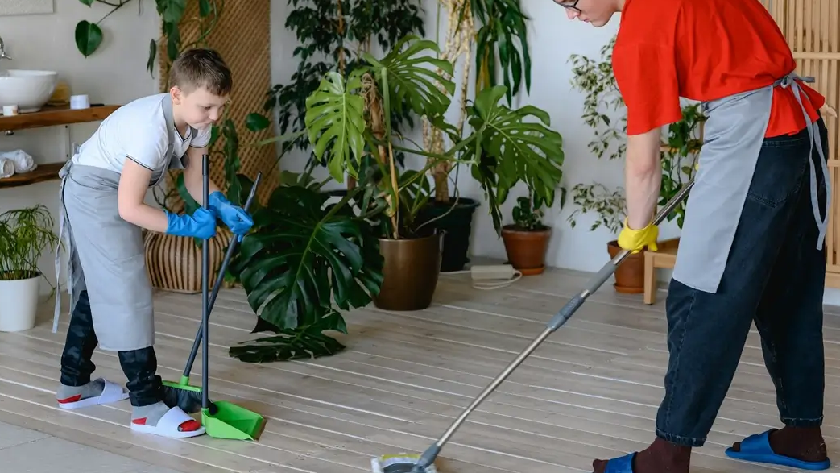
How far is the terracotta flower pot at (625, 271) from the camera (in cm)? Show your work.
Opposite edges: (617, 241), (617, 292)
Physical size: about 22.8 cm
Apparent size = 292 - 241 = 51 px
Focal length: about 1320 px
Distance from the camera = focal length * physical size / apparent size = 1320 * 22.8 / 51 = 590.1 cm
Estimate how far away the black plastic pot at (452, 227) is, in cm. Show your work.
Opposite edges: (451, 197), (451, 271)
Physical size: about 35.7 cm
Apparent size = 271 - 197 = 74 px
Distance from the camera = focal length * physical size / apparent size = 1320 * 35.7 / 74 = 636.8 cm
